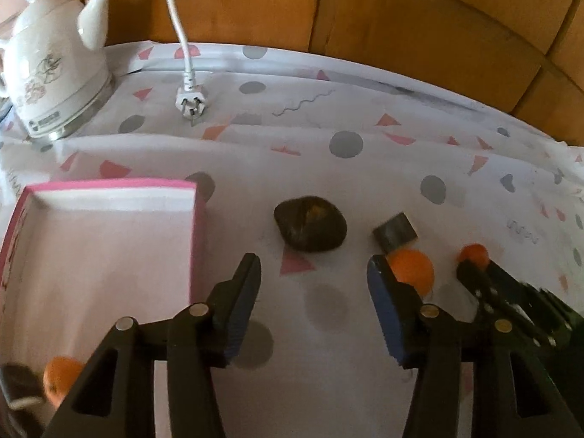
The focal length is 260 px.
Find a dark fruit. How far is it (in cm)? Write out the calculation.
Pixel: (309, 222)
Endpoints: (279, 231), (344, 217)
Span in the image = √((344 - 279)² + (231 - 217)²) = 66 px
True span ≈ 4.4 cm
Depth = focal length × true span / span in the image = 260 × 4.4 / 66 = 17.3 cm
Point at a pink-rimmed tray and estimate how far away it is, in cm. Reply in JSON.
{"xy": [102, 187], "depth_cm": 14.7}
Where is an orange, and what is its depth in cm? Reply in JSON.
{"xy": [413, 269], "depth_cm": 15.1}
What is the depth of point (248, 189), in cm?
19.5
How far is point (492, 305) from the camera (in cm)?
12.9
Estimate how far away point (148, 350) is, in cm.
6.1
